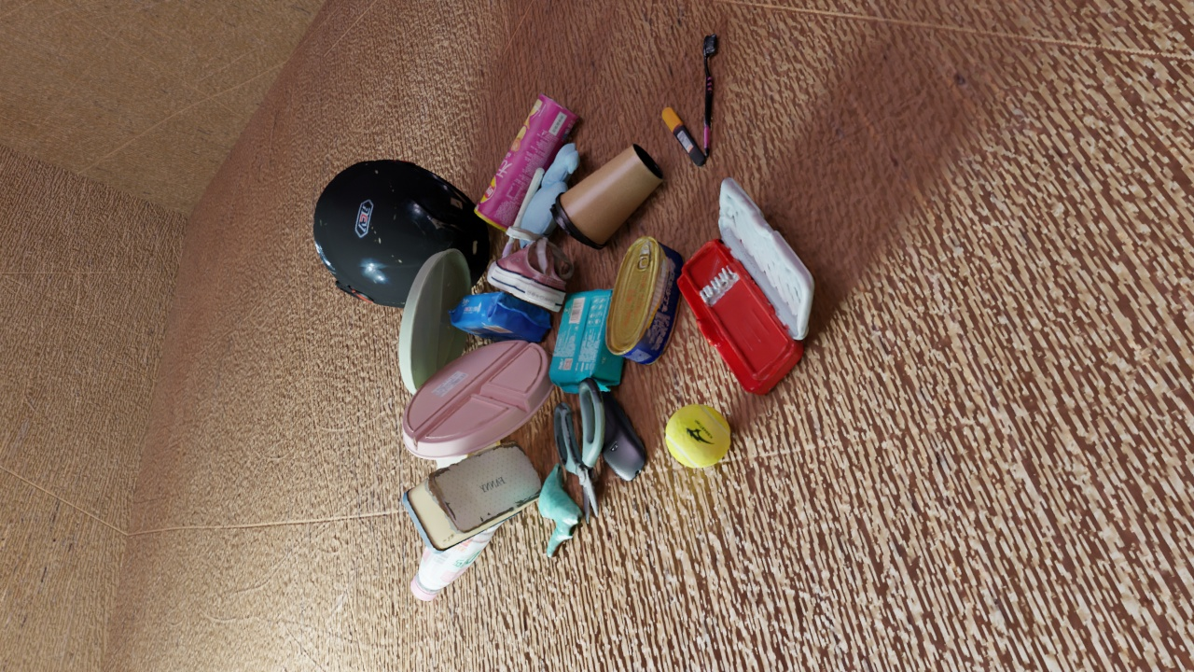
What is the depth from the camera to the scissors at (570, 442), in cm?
100.9
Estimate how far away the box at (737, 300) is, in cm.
88.7
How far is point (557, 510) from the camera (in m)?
1.018
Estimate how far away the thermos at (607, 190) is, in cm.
111.7
